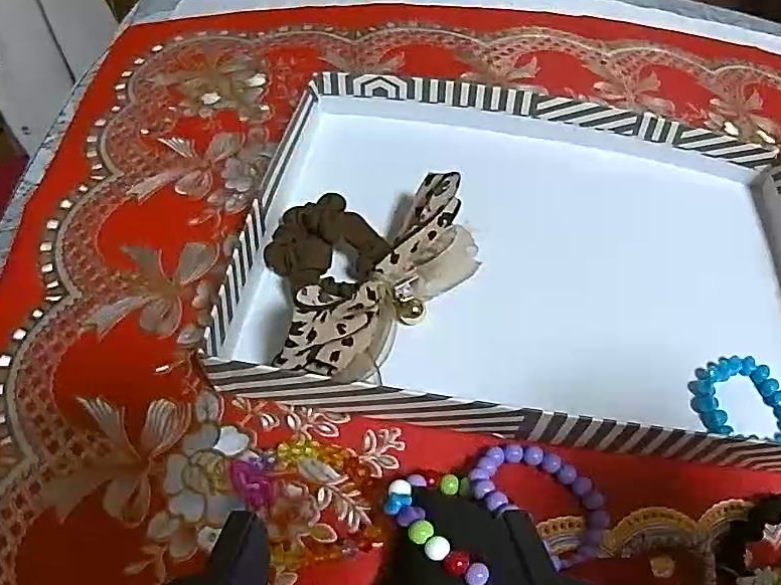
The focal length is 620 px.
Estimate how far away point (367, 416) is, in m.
0.29
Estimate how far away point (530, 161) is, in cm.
38.1
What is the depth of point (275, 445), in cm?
28.6
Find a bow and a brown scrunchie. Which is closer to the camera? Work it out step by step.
Bow: at (339, 339), depth ≈ 28.4 cm
Brown scrunchie: at (311, 229), depth ≈ 32.0 cm
Comparison: 28.4 < 32.0
Answer: bow
